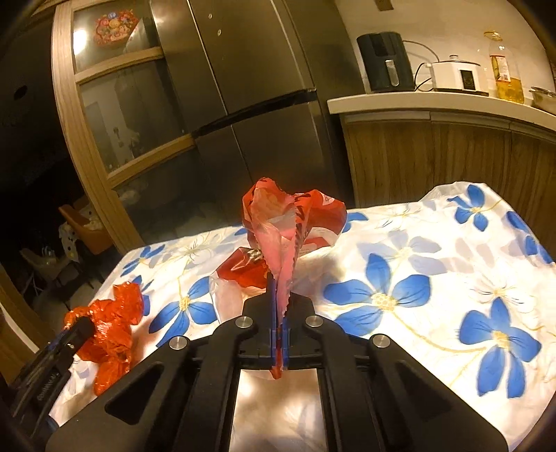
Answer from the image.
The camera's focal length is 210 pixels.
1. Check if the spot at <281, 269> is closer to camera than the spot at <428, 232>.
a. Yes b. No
a
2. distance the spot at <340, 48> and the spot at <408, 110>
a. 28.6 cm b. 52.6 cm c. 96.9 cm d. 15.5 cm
b
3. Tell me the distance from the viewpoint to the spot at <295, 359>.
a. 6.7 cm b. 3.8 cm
a
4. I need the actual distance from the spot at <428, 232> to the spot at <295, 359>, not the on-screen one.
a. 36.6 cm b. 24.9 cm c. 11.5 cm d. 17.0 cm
b
